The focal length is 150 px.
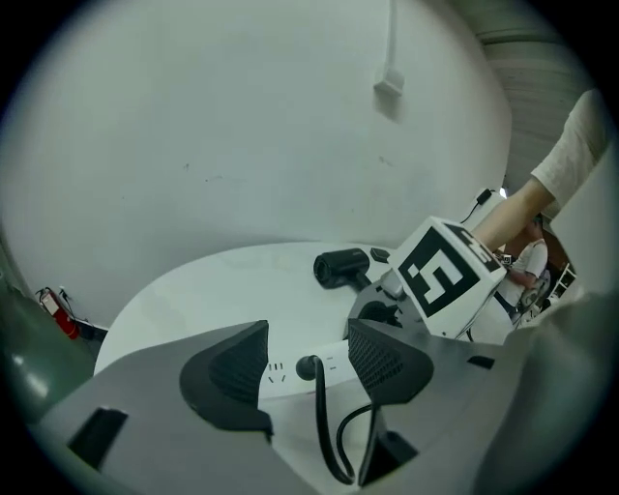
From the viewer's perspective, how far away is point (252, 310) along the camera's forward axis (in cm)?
23.3

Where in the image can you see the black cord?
(325, 435)

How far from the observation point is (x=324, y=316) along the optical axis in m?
0.250

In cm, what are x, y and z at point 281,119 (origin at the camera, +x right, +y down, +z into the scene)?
(-7.1, -32.4, 29.3)

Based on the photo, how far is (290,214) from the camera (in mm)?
429

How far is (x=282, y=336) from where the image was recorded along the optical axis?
0.672 feet

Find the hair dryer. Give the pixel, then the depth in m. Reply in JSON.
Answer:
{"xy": [340, 267], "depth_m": 0.292}

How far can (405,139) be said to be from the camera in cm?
38.9

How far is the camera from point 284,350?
0.186m

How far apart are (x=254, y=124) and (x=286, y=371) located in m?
0.486

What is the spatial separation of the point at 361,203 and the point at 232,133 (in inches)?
17.18

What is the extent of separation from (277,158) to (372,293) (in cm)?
37.9

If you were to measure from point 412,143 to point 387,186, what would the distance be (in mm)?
198

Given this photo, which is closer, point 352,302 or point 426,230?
point 426,230

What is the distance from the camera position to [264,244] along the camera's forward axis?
45.6 centimetres

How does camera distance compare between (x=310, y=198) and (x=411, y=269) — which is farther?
(x=310, y=198)

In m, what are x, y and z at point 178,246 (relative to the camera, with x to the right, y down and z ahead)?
(-0.421, -0.007, 0.373)

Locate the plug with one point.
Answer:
(309, 368)

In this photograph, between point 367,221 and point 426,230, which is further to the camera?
point 367,221

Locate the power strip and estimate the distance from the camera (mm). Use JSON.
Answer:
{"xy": [279, 375], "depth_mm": 134}

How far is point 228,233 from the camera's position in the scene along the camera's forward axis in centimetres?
40.7
